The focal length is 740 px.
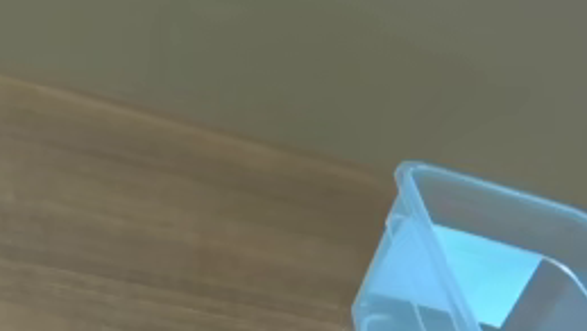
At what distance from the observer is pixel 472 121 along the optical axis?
0.657 m

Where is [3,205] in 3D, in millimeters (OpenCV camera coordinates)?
(-175, 24, 424)

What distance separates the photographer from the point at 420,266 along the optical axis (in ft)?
1.249

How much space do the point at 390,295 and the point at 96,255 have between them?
0.552ft

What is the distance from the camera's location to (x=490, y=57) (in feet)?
2.072

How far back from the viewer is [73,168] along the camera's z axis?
49.2 centimetres

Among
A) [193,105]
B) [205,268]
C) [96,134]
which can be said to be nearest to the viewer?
[205,268]

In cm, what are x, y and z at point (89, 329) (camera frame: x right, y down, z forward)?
(-10.3, 8.3, 35.9)

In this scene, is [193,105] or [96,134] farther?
[193,105]

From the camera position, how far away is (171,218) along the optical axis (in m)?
0.480

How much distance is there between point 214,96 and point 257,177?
89 millimetres

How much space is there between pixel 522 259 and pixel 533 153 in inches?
9.36

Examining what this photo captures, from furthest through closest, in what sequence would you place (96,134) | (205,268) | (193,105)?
(193,105) → (96,134) → (205,268)

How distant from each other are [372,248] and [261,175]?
0.345 ft

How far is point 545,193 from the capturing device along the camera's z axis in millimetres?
700

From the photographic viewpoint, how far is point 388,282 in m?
0.419

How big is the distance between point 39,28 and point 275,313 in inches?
12.31

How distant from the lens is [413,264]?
391 mm

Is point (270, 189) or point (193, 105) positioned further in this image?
point (193, 105)

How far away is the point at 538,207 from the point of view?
0.444 metres

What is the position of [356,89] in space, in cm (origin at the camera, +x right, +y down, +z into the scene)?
(5.0, -6.2, 63.2)

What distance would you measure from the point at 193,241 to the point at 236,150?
15.9 centimetres

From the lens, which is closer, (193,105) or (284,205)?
(284,205)
